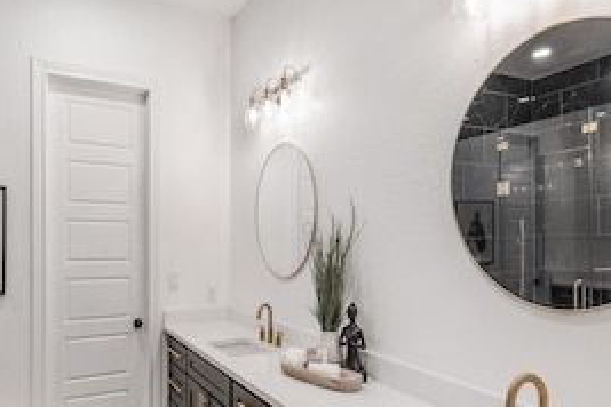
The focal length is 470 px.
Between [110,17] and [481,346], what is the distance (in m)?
2.80

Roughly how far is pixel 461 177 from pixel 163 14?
93.8 inches

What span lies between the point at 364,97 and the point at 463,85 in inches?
20.5

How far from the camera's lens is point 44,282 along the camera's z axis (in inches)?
102

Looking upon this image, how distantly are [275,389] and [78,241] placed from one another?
5.77 feet

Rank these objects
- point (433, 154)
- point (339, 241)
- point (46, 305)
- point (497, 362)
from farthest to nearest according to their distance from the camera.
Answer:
point (46, 305) → point (339, 241) → point (433, 154) → point (497, 362)

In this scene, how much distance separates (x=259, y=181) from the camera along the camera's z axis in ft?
9.61

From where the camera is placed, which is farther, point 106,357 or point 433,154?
point 106,357

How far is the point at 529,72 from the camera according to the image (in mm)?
1513

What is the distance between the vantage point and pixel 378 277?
200 centimetres

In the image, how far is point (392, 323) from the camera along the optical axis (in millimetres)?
1902

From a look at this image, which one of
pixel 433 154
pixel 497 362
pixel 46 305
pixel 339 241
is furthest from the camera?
pixel 46 305

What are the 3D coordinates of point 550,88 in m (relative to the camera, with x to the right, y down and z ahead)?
(0.67, -0.30, 1.46)

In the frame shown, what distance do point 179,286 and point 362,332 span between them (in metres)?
1.50

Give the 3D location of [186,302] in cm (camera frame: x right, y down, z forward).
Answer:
(-83, 70, 307)

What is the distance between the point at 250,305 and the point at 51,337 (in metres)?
1.23

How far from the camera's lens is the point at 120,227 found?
2956 millimetres

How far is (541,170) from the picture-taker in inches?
57.9

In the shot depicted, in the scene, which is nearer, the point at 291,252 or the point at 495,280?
the point at 495,280

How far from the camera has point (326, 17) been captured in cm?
246

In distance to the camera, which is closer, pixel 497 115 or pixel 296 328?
pixel 497 115

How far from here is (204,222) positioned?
3.19m

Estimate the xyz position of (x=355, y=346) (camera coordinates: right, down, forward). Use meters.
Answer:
(0.19, 0.62, 1.95)
